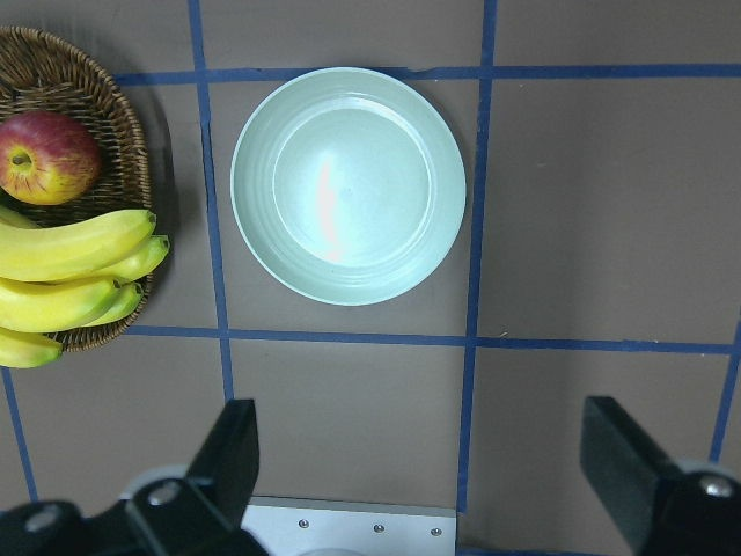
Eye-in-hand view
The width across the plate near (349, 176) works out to 20cm.
